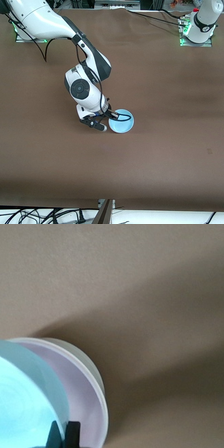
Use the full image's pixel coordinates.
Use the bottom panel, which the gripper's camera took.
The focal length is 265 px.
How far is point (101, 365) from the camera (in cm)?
23.2
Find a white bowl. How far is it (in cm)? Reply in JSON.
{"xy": [90, 363], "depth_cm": 22.5}
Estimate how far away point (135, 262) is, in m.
0.205
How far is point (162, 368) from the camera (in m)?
0.219
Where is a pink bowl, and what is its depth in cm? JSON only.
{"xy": [87, 394], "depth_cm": 22.6}
